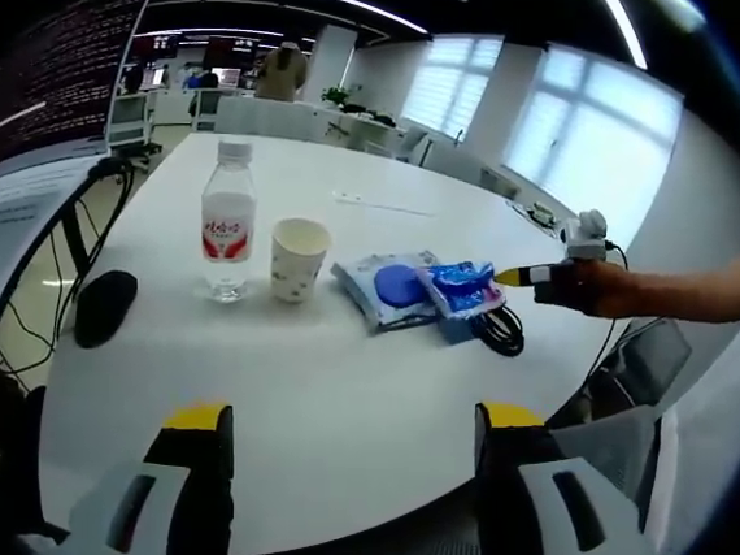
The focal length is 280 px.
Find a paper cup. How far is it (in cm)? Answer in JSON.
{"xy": [301, 241], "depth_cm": 29.0}
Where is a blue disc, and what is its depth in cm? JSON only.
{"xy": [400, 289], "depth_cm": 38.1}
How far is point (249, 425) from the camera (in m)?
0.194
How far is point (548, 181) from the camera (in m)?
2.126
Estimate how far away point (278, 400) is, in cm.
22.1
